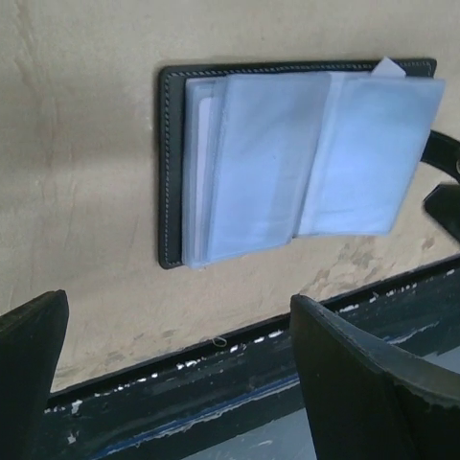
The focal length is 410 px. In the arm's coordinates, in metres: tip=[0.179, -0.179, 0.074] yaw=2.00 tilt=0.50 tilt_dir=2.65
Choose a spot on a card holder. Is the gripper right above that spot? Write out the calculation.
Card holder: pixel (442, 148)
Spot straight below the gripper: (125, 216)
Error right in the picture ≈ 0.196 m
Error up in the picture ≈ 0.013 m
Picture right, in the arm's axes = (cos(yaw), sin(yaw)) = (cos(2.00), sin(2.00)) = (-0.416, 0.909)
Picture up, in the arm's axes = (-sin(yaw), cos(yaw)) = (-0.909, -0.416)
Move = error right · picture right + error up · picture up = 0.196 · (-0.416, 0.909) + 0.013 · (-0.909, -0.416) = (-0.093, 0.173) m
Target = tip + move = (0.179, -0.179) + (-0.093, 0.173) = (0.086, -0.006) m
Length of the move = √((-0.093)² + 0.173²) = 0.196 m
Lined up (within 0.02 m)? 0.196 ≥ 0.02, so no
